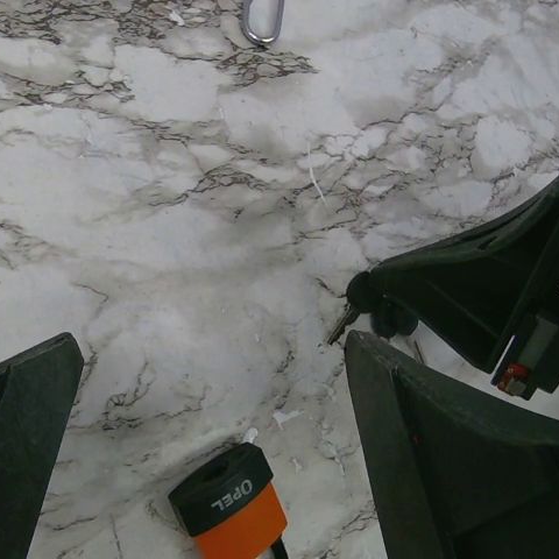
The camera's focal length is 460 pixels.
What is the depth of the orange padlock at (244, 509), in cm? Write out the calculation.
Physical span: about 4.3 cm
Opposite edges: (189, 535), (276, 495)
Span in the image = sqrt((276 - 189)^2 + (535 - 495)^2) = 96 px
Distance = focal length * physical span / span in the image = 460 * 4.3 / 96 = 20.6 cm
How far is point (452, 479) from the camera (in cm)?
7.9
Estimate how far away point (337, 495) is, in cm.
24.6
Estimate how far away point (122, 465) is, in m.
0.20
